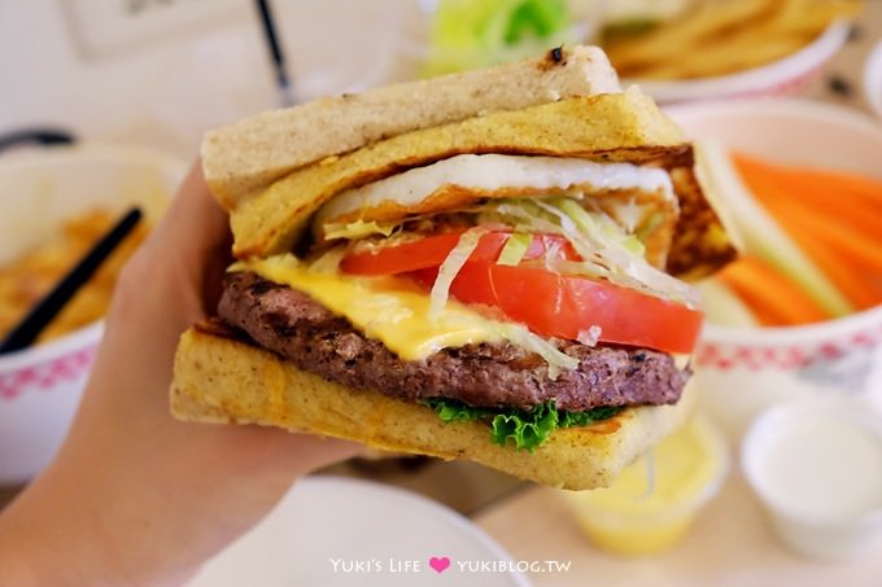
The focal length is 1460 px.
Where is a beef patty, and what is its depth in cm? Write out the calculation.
Location: (448, 366)
Edges: (218, 311), (677, 397)
Apparent span = sqrt((677 - 218)^2 + (397 - 311)^2) = 467 px
Actual span ≈ 9.8 cm
Distance = focal length * actual span / apparent span = 1460 * 9.8 / 467 = 30.6 cm
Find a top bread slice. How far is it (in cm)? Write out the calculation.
Location: (444, 128)
Edges: (202, 156), (685, 140)
Apparent span = sqrt((685 - 202)^2 + (156 - 140)^2) = 483 px
Actual span ≈ 10.6 cm
Distance = focal length * actual span / apparent span = 1460 * 10.6 / 483 = 32.0 cm
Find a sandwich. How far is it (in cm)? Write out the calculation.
Location: (459, 272)
Edges: (183, 334), (732, 253)
Apparent span = sqrt((732 - 183)^2 + (334 - 253)^2) = 555 px
Actual span ≈ 12.0 cm
Distance = focal length * actual span / apparent span = 1460 * 12.0 / 555 = 31.6 cm
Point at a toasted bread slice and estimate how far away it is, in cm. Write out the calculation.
Location: (393, 423)
Edges: (175, 376), (634, 458)
Apparent span = sqrt((634 - 175)^2 + (458 - 376)^2) = 466 px
Actual span ≈ 10.1 cm
Distance = focal length * actual span / apparent span = 1460 * 10.1 / 466 = 31.6 cm
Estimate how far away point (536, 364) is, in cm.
30.1
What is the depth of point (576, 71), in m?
0.31
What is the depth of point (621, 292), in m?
0.32
